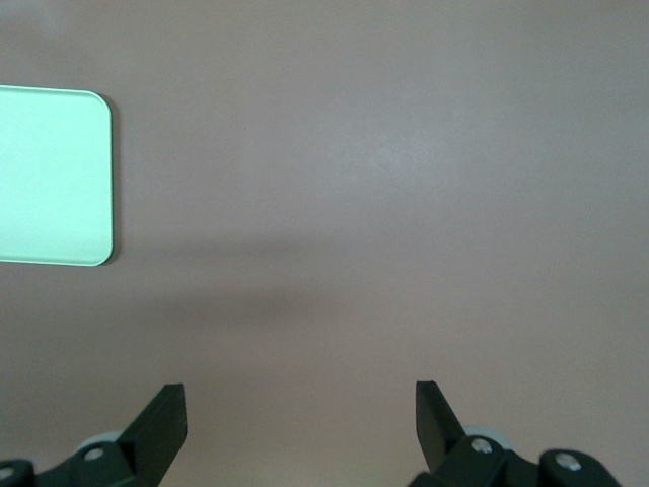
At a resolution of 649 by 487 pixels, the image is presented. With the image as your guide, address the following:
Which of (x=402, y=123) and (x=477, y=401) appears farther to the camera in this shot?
(x=477, y=401)

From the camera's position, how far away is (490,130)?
1.924 feet

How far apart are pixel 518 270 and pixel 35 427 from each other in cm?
85.1

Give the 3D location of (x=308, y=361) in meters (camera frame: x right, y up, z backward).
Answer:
(-0.030, -0.192, -0.646)

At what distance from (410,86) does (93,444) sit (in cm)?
58.4

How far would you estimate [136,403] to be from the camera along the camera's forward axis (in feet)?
2.167

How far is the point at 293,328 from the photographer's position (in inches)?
25.08

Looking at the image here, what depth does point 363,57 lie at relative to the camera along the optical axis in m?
0.573

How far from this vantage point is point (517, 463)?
4.07 inches

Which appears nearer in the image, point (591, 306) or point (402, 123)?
point (402, 123)

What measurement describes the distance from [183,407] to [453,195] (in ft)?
1.759

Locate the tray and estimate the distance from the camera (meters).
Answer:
[54, 176], 0.601 meters

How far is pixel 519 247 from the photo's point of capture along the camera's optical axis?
61.2cm

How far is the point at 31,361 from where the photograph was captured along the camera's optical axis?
0.651 meters

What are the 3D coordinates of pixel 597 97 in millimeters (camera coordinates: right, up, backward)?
(402, 219, -577)

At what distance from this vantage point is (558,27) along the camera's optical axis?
563 millimetres

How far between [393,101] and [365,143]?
0.241 feet
